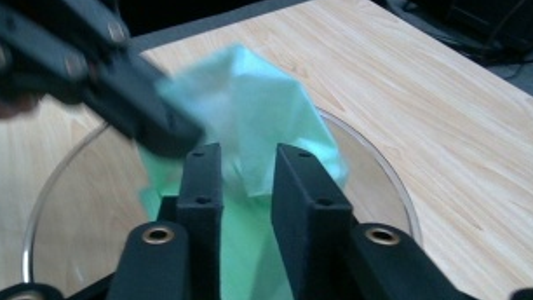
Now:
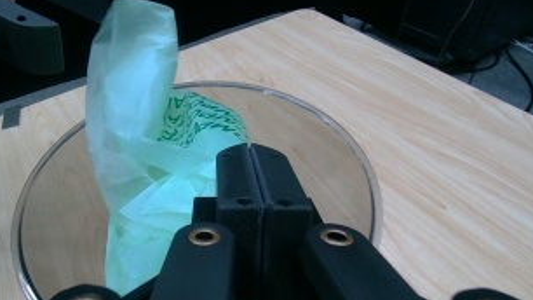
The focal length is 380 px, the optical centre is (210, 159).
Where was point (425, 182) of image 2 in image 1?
[462, 198]
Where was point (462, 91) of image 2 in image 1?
[514, 97]
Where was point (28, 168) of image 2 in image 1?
[49, 147]
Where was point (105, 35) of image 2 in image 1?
moved
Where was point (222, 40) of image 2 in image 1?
[255, 21]
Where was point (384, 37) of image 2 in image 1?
[427, 19]
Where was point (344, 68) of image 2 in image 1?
[384, 62]
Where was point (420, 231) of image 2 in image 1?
[450, 252]
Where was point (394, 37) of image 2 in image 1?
[439, 20]
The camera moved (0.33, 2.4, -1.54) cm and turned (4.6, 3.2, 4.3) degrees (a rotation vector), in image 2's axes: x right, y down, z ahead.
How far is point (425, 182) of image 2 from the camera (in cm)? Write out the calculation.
Same point in image 1: (462, 198)
Lens distortion: small
Corrected for the turn = (462, 198) rotated by (-4.6, -3.2, -4.3) degrees = (438, 209)
Shift in y = 209 − 182 = 27 px
Pixels from centre = 209 − 159 = 50 px
Depth = (focal length × move down − pixels from centre × move ahead) ÷ shift = (380 × 2.4 − 50 × (-1.54)) ÷ 27 = (912 − (-77)) ÷ 27 = 989 ÷ 27 = 36.6 cm
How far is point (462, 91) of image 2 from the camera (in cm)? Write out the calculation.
Same point in image 1: (514, 97)
Lens distortion: small
Corrected for the turn = (514, 97) rotated by (-4.6, -3.2, -4.3) degrees = (473, 109)
Shift in y = 109 − 91 = 18 px
Pixels from centre = 109 − 159 = -50 px
Depth = (focal length × move down − pixels from centre × move ahead) ÷ shift = (380 × 2.4 − (-50) × (-1.54)) ÷ 18 = (912 − 77) ÷ 18 = 835 ÷ 18 = 46.4 cm
